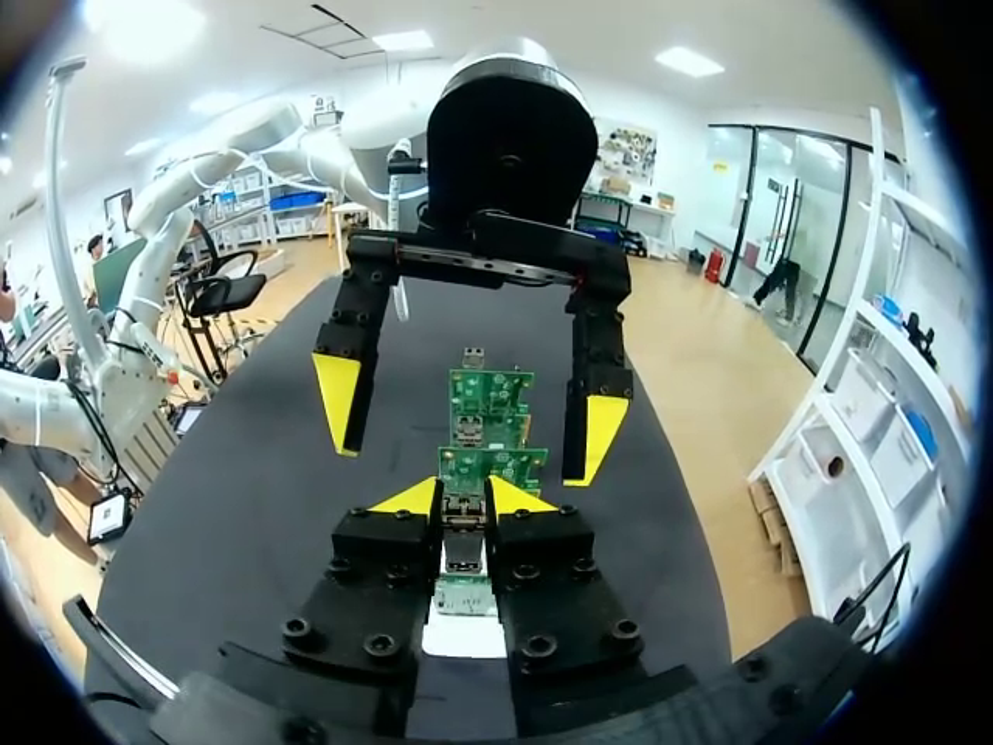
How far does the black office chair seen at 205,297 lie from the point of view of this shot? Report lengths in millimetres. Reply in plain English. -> About 1299 mm.
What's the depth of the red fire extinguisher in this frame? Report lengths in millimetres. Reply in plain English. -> About 3234 mm.
